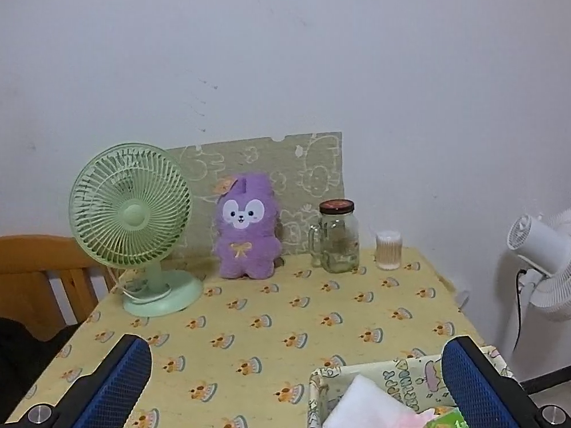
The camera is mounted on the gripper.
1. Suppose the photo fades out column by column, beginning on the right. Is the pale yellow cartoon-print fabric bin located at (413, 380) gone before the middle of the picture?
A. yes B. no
A
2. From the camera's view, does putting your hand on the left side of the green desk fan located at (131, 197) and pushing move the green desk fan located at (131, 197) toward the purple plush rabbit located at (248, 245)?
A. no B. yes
B
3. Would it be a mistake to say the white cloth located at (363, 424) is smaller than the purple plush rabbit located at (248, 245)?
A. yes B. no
B
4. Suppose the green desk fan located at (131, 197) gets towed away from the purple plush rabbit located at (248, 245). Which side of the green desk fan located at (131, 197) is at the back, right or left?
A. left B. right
B
